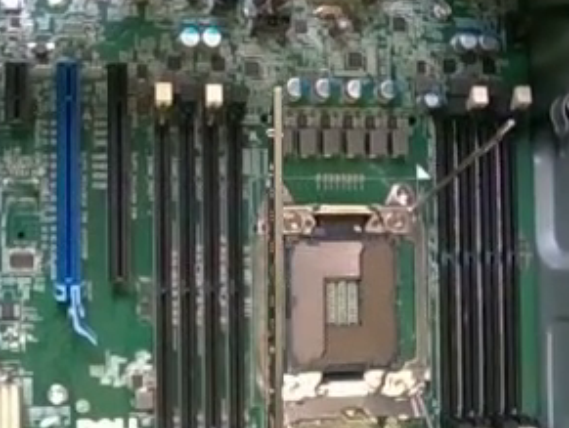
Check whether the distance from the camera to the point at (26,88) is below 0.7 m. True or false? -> True.
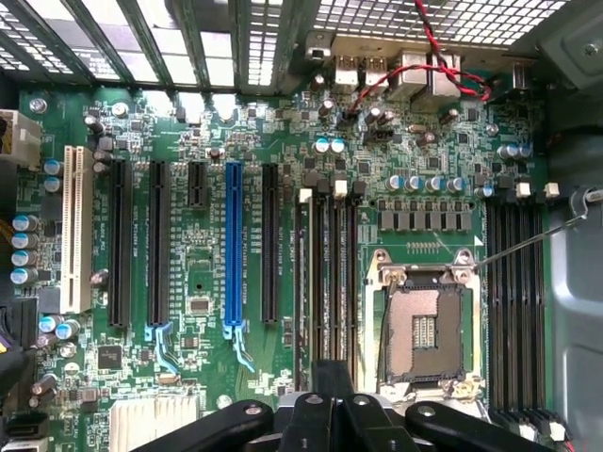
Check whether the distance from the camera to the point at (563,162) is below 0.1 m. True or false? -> False.
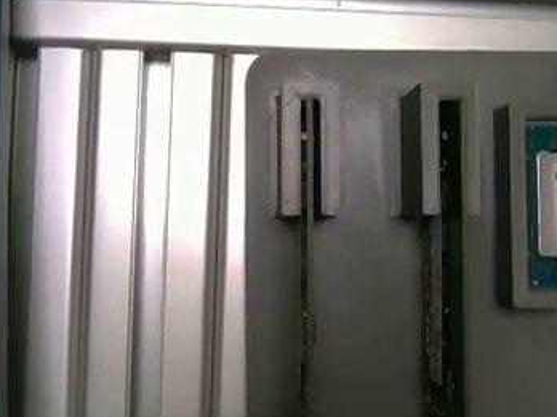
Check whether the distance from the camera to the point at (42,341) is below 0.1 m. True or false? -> False.
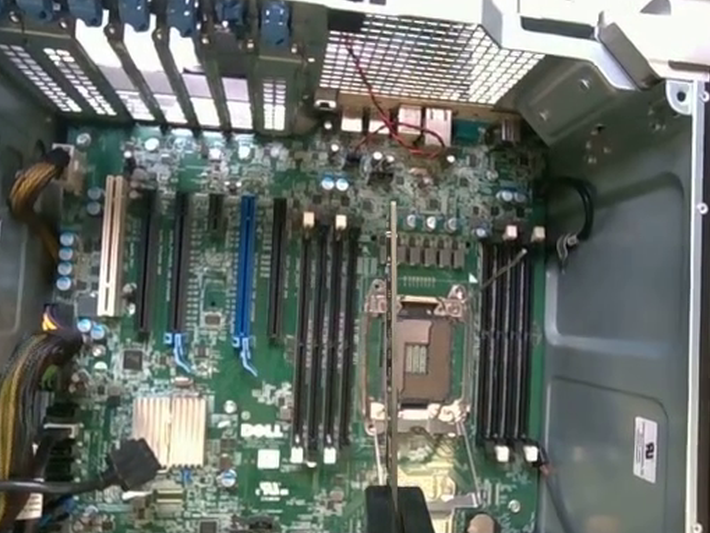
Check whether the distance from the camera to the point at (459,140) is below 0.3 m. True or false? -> False.
